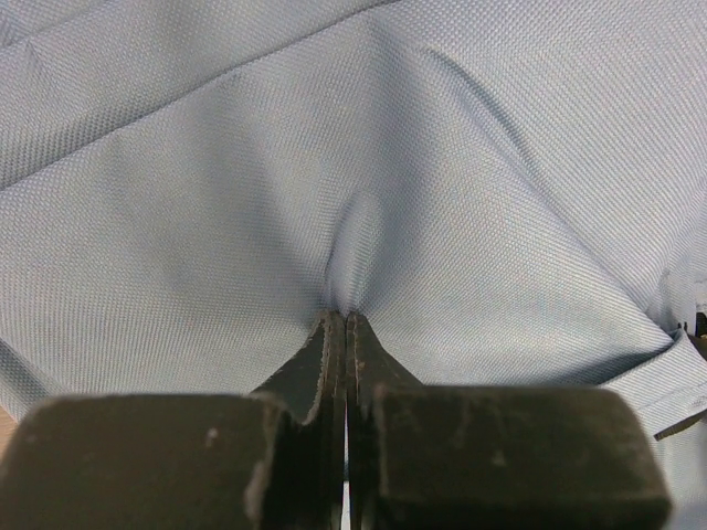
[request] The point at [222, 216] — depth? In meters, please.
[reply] 0.134 meters.
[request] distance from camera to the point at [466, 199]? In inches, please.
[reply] Maybe 5.1 inches.
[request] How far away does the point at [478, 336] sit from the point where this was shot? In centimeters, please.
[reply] Estimated at 14.8 centimeters.
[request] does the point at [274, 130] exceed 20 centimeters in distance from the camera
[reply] nope
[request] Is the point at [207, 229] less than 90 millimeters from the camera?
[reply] nope
